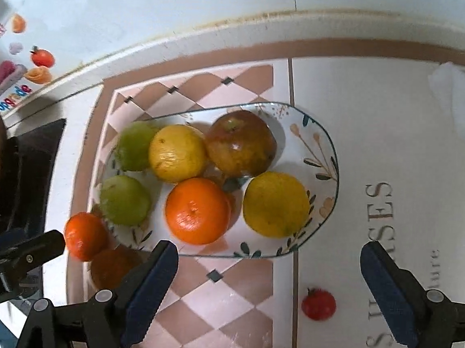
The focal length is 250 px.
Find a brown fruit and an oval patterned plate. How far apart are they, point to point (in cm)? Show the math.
Brown fruit: pixel (241, 146), depth ≈ 20.8 cm
Oval patterned plate: pixel (306, 154), depth ≈ 24.9 cm
Offset in the image plane ≈ 6.1 cm
Depth offset = 24.9 − 20.8 = 4.1 cm
Distance = √(offset in the image plane² + depth offset²) = √(6.1² + 4.1²) = 7.3 cm
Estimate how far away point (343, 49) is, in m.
0.298
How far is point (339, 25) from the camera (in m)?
0.280
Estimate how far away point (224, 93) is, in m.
0.302
